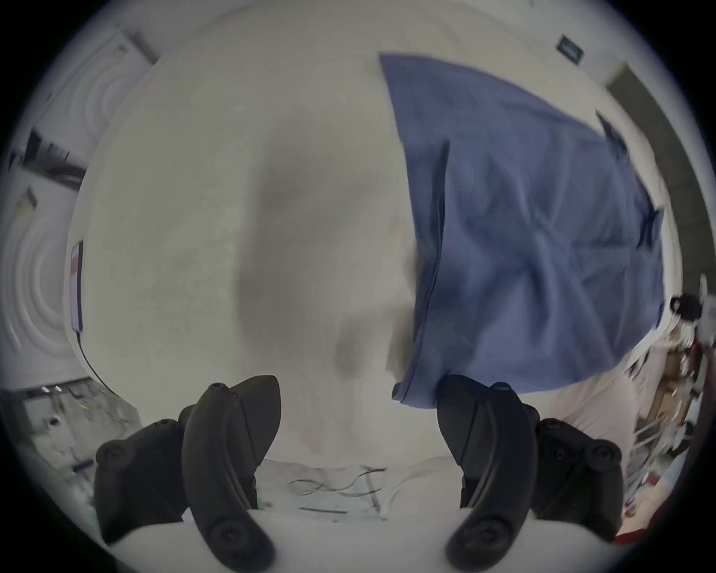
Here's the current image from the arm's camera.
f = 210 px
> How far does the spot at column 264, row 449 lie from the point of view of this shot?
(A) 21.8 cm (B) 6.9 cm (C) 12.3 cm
(B)
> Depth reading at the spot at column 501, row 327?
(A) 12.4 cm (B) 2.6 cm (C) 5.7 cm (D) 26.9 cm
(A)
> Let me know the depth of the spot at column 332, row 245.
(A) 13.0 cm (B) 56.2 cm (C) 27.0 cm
(A)
